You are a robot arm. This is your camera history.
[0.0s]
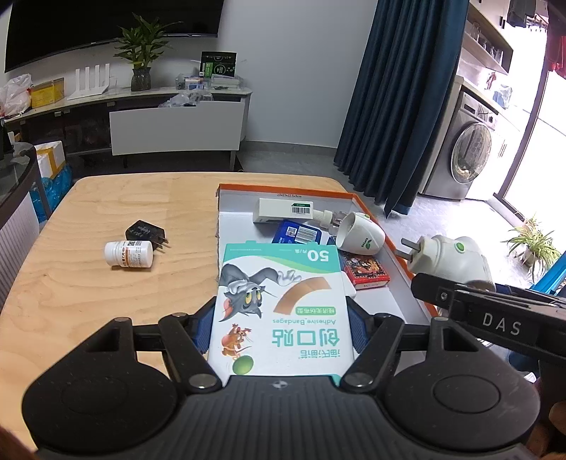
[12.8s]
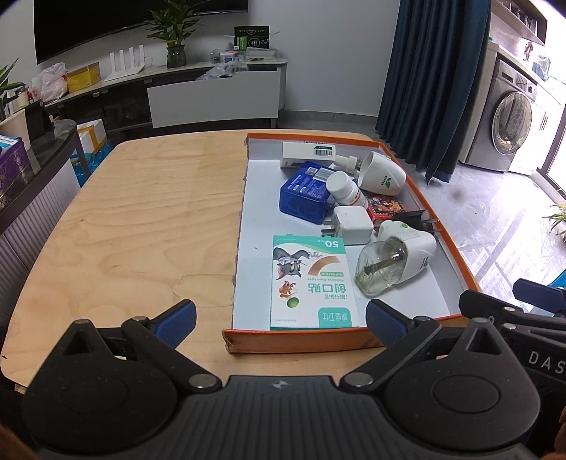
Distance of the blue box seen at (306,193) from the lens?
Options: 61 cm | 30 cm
30 cm
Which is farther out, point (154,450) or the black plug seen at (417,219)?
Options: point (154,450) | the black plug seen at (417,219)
the black plug seen at (417,219)
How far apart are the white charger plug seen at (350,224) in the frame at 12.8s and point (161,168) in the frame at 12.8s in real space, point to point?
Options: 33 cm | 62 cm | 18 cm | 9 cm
33 cm
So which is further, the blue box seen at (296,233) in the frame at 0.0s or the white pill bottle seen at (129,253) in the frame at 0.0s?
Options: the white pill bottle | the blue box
the blue box
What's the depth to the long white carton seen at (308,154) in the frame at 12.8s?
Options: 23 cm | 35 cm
35 cm
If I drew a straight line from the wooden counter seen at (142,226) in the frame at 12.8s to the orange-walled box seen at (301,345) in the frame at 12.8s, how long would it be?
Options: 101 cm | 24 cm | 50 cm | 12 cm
24 cm
